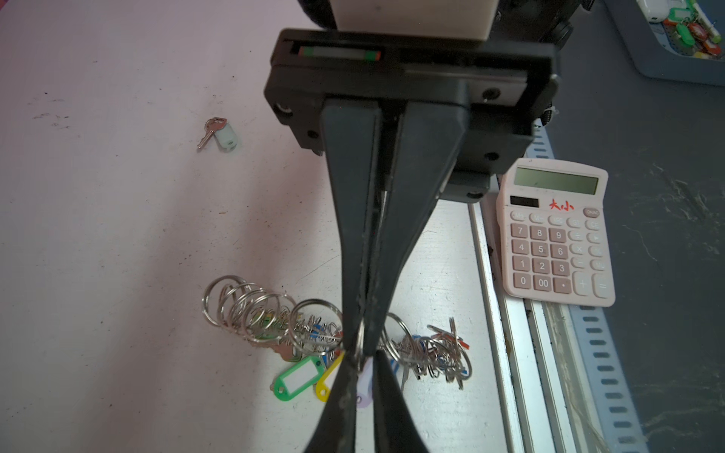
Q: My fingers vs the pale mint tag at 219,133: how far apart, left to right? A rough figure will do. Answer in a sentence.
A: The sideways correction needed to align the end effector with the pale mint tag at 219,133 is 7 in to the left.
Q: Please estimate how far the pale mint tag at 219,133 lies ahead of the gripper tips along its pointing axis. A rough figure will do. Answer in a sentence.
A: The forward offset of the pale mint tag at 219,133 from the gripper's fingertips along the gripper's pointing direction is 11 in.
